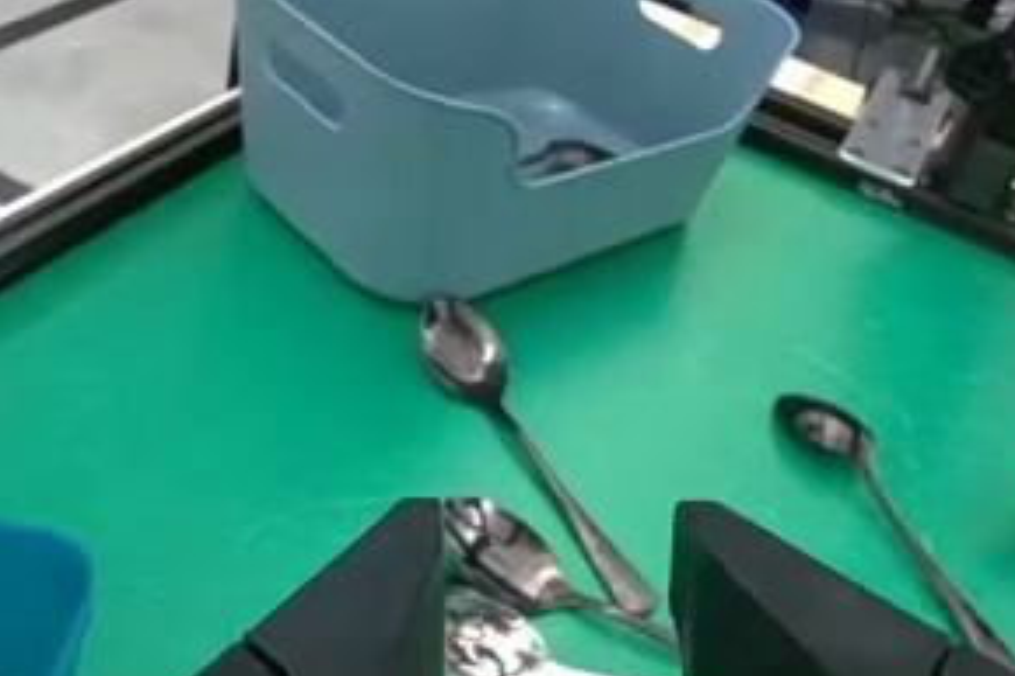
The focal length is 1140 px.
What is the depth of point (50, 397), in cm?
44.0
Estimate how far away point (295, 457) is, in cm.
44.2
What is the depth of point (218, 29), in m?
2.477
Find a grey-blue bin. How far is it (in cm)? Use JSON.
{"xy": [449, 43], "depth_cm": 65.1}
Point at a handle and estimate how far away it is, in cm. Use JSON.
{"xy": [628, 586], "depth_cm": 42.3}
